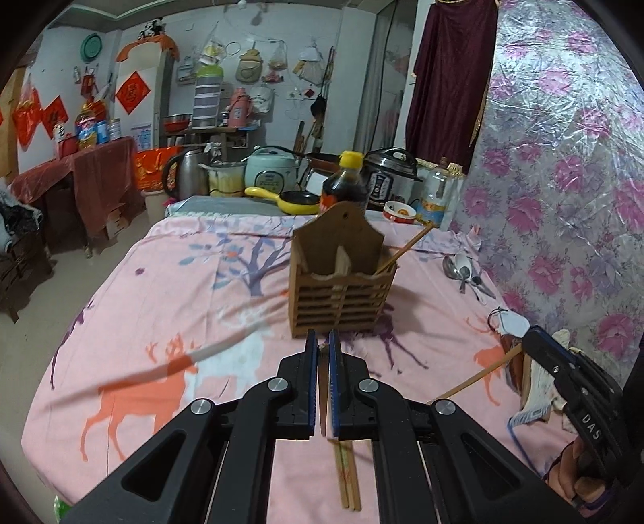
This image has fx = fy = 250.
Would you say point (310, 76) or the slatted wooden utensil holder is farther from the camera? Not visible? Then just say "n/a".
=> Point (310, 76)
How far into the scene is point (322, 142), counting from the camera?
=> Around 212.5 centimetres
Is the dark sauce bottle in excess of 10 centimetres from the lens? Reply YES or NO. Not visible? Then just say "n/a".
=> YES
